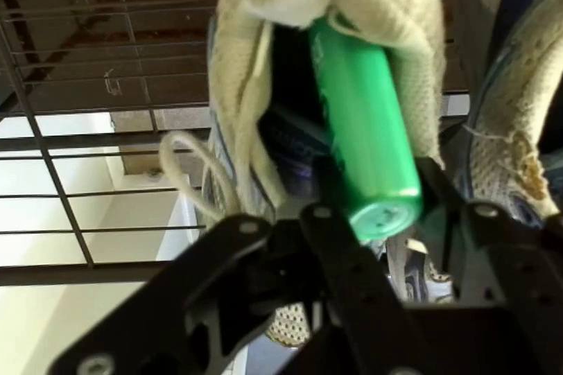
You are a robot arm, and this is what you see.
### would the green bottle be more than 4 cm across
No

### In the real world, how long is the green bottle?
6.5 cm

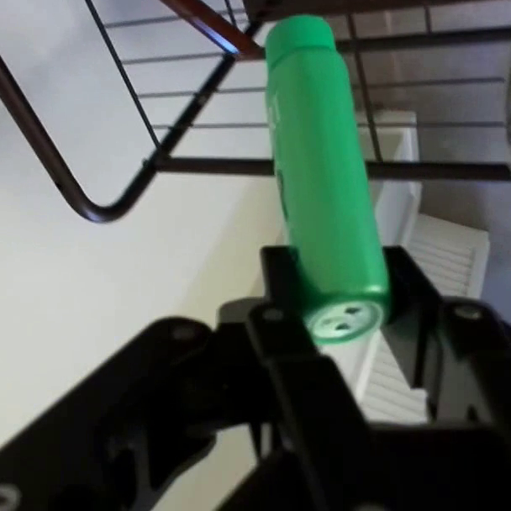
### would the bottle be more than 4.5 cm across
No

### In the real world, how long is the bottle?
9.6 cm

